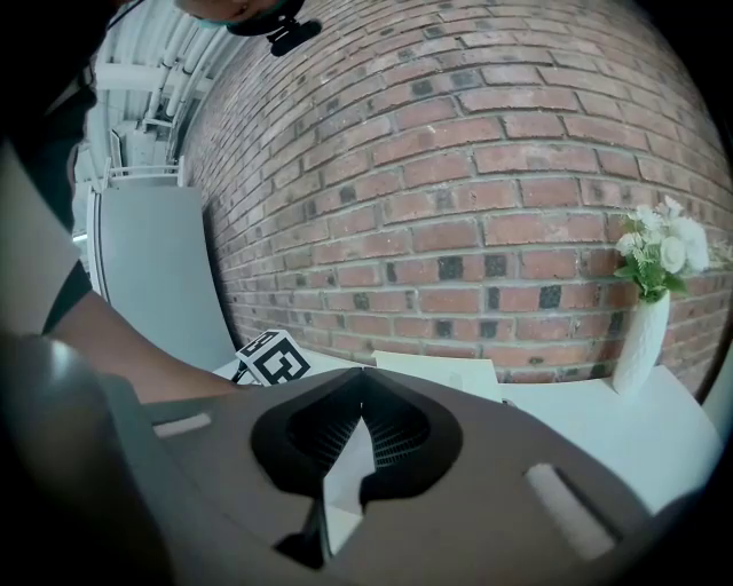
**camera to point (x=220, y=212) distance pls**
24.3 inches

**Compute the depth of point (x=378, y=185) in camera coordinates.**
11.6 inches

**Can you estimate how far point (x=378, y=185) is from point (x=316, y=309)?**
13.3 inches

**Tell me the distance between point (x=220, y=212) and point (x=266, y=292).**
19.2 inches

**Relative to point (x=340, y=286), how far back does point (x=313, y=326) sit?**
3.4 inches

**Q: distance between point (x=340, y=286) and point (x=494, y=206)?**
13.4 inches

**Less than 13 inches between the lens and point (x=316, y=309)? (Y/N)**
N

